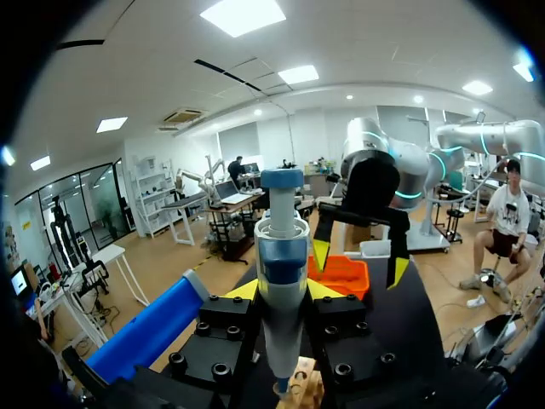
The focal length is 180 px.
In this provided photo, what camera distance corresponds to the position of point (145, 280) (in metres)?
1.904

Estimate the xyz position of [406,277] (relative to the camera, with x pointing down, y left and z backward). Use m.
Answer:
(0.234, -0.457, -0.510)

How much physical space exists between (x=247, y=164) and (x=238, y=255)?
13.062 feet

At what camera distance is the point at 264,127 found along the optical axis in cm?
523.4

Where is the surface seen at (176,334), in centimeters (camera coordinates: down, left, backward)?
(19.6, 16.8, -20.7)

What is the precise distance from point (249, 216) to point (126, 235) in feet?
14.576

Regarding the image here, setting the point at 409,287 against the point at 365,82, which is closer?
the point at 409,287

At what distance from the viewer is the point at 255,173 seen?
224.99 inches

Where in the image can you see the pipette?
[281,282]

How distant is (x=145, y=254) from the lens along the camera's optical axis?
2.709 m

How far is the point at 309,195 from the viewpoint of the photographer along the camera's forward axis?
4.003 meters

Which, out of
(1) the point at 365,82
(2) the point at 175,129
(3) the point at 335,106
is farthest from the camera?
(3) the point at 335,106

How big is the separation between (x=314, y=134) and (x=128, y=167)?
5153 mm

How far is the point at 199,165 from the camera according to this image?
5455 mm

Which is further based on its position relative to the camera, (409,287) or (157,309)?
(409,287)

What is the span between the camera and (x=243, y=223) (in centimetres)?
255.9

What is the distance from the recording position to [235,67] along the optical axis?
74.06 inches

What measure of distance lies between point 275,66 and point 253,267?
2.727 m
